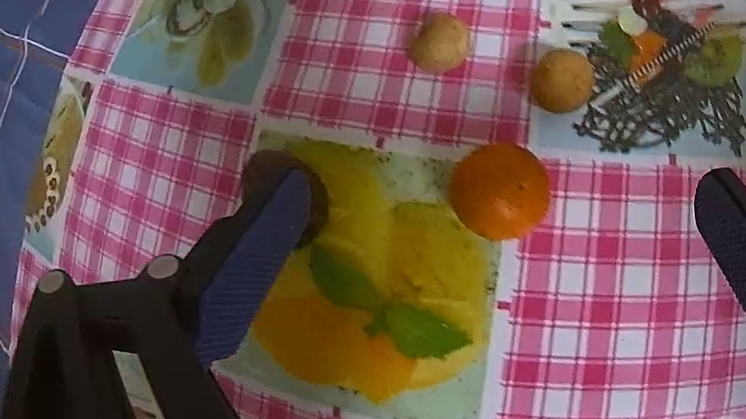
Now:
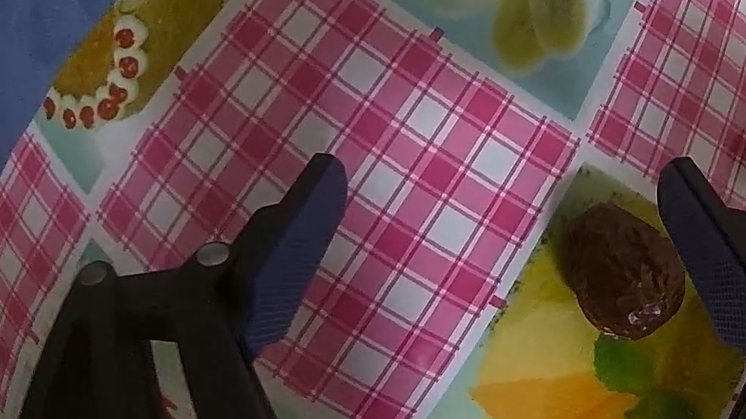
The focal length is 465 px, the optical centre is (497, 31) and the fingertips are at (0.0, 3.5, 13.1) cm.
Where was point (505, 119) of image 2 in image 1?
[210, 122]
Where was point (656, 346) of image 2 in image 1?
[365, 259]
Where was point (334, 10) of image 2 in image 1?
[124, 103]
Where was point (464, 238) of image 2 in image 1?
[205, 207]
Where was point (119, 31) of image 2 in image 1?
[45, 167]
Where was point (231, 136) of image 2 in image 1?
[98, 195]
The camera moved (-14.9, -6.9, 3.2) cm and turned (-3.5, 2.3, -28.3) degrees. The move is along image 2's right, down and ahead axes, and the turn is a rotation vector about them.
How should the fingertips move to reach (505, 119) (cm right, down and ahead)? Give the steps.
Match in image 1: (210, 122)
Lens distortion: too large to triangulate
Depth ≈ 15.2 cm
Right of the camera = (x − centre x) × depth ÷ focal length = (505 − 497) × 15.2 ÷ 465 = 0.3 cm
Down from the camera = (y − centre y) × depth ÷ focal length = (119 − 31) × 15.2 ÷ 465 = 2.9 cm
From the fingertips = (right, down, depth) − fingertips = (0.3, 2.9, 15.2) − (0.0, 3.5, 13.1) = (0.3, -0.6, 2.1) cm
Between the fingers? no
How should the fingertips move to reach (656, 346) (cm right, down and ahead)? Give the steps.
Match in image 1: (365, 259)
Lens distortion: too large to triangulate
Depth ≈ 13.2 cm
Right of the camera ≈ 5.7 cm
Down from the camera ≈ 11.3 cm
From the fingertips = (right, down, depth) − fingertips = (5.7, 11.3, 13.2) − (0.0, 3.5, 13.1) = (5.7, 7.8, 0.1) cm
Between the fingers? no
